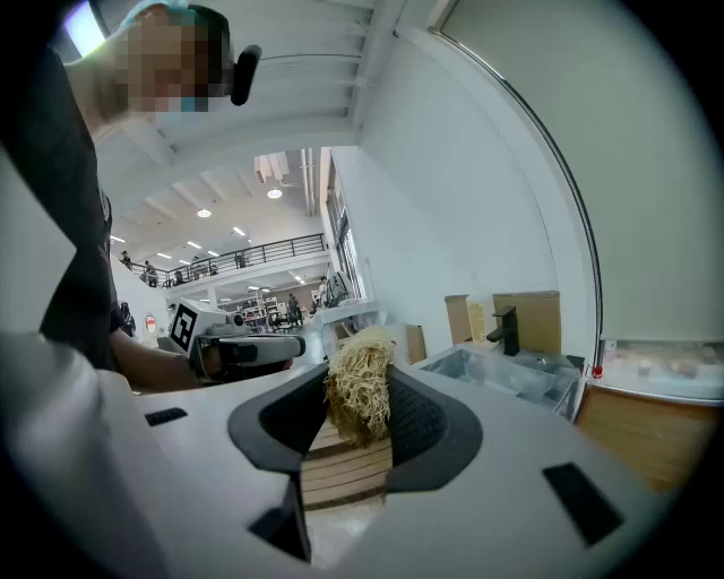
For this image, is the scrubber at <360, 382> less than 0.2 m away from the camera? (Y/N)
Y
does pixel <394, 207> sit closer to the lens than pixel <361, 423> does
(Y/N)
N
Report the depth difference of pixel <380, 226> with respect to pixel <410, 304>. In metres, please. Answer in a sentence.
Relative to the camera, pixel <380, 226> is deeper than pixel <410, 304> by 0.27 m.
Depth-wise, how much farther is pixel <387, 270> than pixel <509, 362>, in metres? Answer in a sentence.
Behind pixel <509, 362>, at a greater camera distance, sits pixel <387, 270>, by 1.35 m.
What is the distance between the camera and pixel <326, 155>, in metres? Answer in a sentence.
From the lens, pixel <326, 155> is about 3.77 m away.
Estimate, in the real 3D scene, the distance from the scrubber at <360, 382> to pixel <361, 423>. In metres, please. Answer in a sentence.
distance from the scrubber at <360, 382> to pixel <361, 423> is roughly 0.03 m
